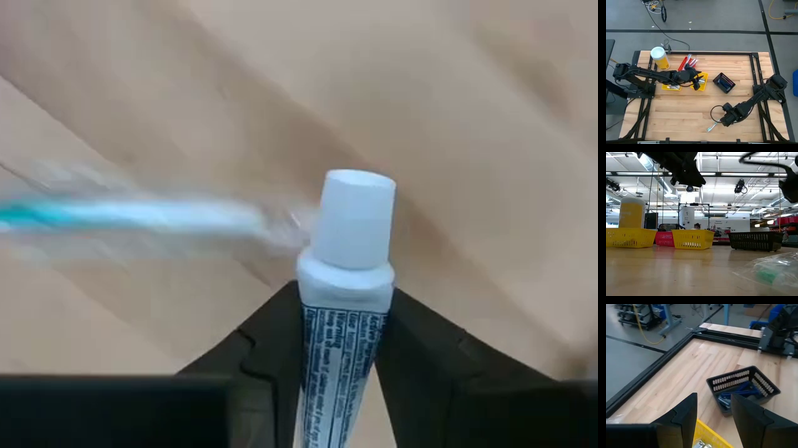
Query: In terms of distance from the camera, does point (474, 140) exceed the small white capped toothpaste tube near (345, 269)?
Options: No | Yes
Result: Yes
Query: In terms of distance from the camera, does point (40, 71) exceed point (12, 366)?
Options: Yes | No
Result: No
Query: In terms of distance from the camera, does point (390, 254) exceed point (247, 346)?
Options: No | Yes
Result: Yes
